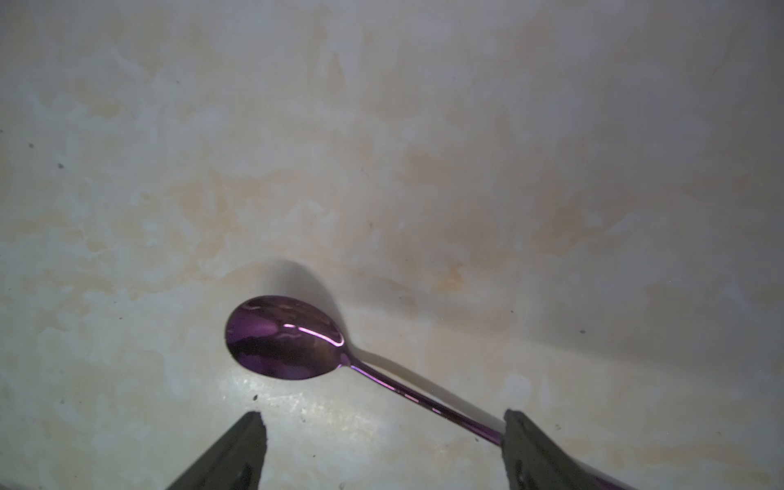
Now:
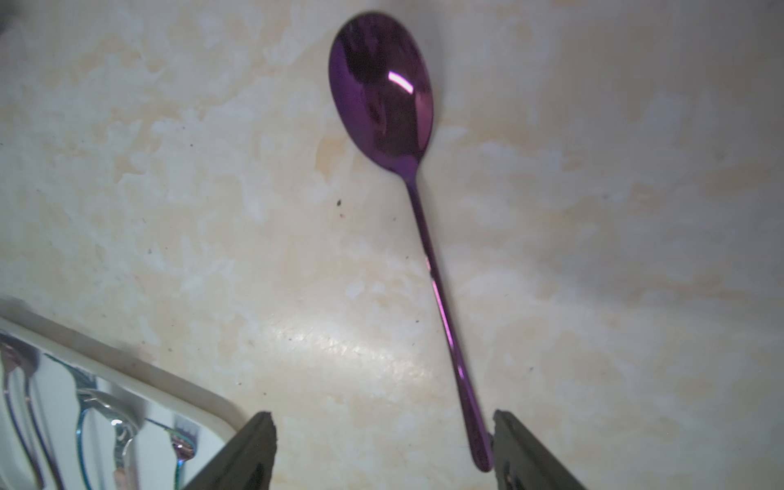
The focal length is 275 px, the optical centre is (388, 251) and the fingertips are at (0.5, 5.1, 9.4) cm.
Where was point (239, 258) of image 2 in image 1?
[155, 426]
